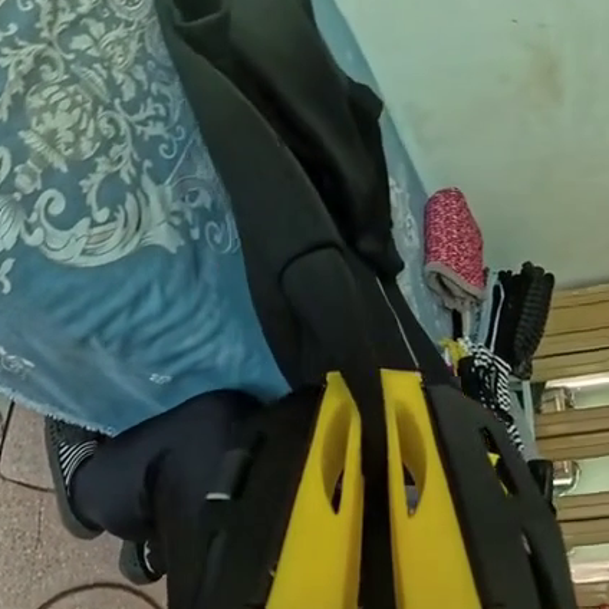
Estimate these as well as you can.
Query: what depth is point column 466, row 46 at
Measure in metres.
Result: 1.131 metres
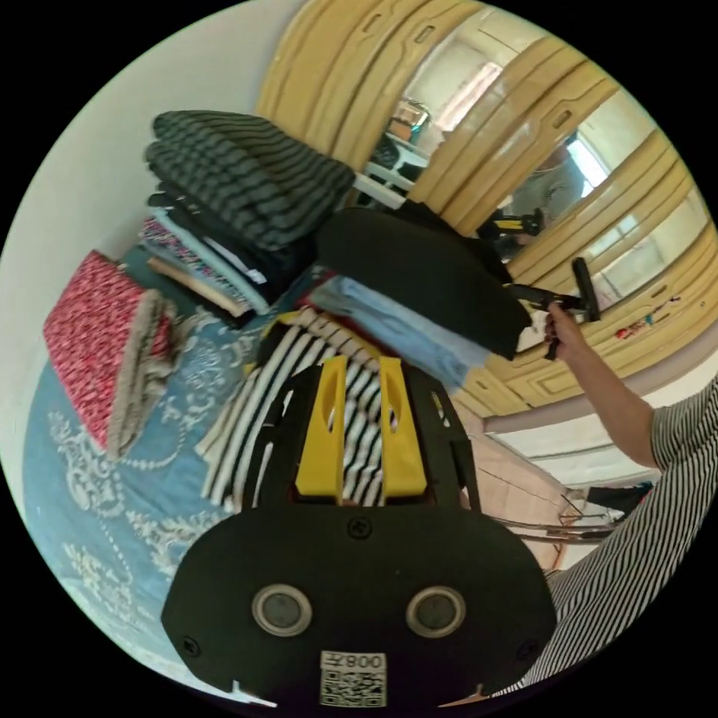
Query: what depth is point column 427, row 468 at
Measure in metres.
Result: 0.067 metres
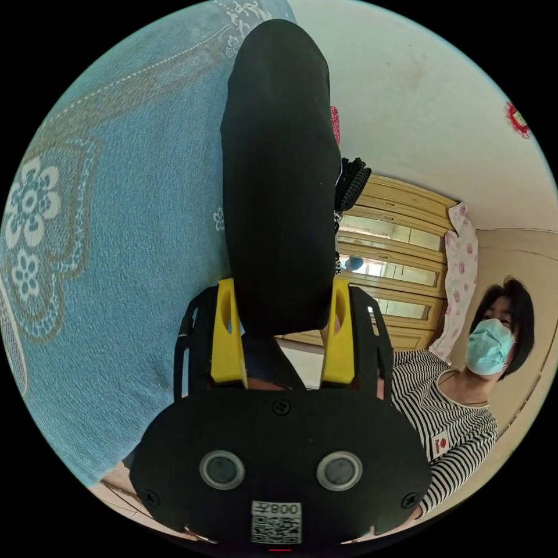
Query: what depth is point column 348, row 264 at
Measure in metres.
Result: 1.848 metres
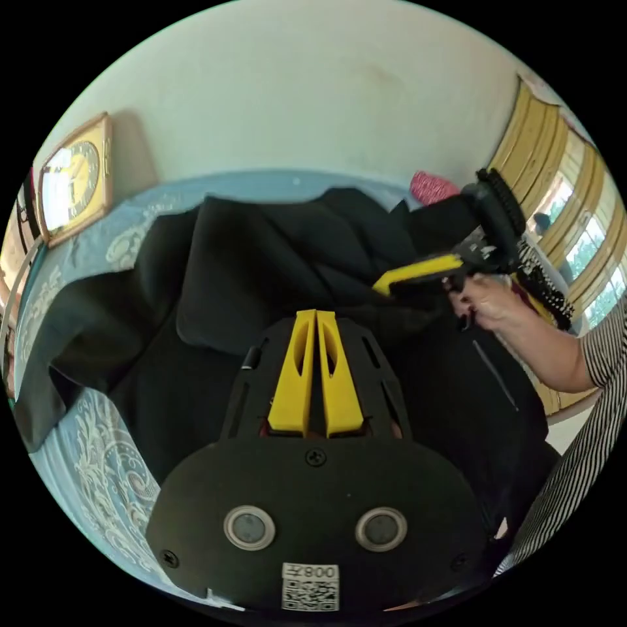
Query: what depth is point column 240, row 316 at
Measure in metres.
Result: 0.185 metres
